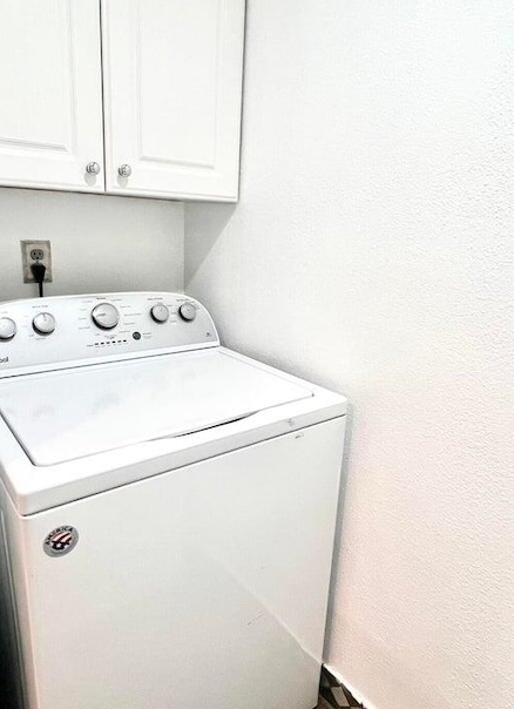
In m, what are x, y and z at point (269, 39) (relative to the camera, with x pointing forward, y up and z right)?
(1.29, 0.82, 0.03)

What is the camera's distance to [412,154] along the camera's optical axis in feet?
3.30

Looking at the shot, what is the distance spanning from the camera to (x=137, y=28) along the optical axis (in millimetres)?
1162

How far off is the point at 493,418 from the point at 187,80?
3.57 feet

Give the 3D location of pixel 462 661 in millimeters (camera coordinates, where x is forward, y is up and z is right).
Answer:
(1055, -660, 444)

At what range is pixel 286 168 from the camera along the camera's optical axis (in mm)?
1299

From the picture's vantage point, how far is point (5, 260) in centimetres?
142

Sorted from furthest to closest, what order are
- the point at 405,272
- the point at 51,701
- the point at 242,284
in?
the point at 242,284 > the point at 405,272 > the point at 51,701

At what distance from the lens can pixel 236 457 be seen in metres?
0.96

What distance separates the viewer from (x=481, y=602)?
100 cm

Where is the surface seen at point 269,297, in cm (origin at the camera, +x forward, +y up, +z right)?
(142, 16, 4)

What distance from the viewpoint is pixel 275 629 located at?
3.85 feet

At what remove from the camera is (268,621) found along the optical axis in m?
1.15

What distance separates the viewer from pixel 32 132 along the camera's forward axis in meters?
1.10

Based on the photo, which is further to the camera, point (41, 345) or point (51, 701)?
point (41, 345)

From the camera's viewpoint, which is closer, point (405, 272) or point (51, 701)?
point (51, 701)

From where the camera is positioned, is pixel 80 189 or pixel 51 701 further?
pixel 80 189

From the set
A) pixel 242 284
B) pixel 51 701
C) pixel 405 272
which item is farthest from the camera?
pixel 242 284

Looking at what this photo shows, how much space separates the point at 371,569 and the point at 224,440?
1.97 ft

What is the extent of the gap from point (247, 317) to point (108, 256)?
50 cm

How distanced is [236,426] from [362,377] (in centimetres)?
37

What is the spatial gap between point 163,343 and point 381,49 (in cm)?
91

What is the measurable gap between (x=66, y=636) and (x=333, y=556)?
74cm
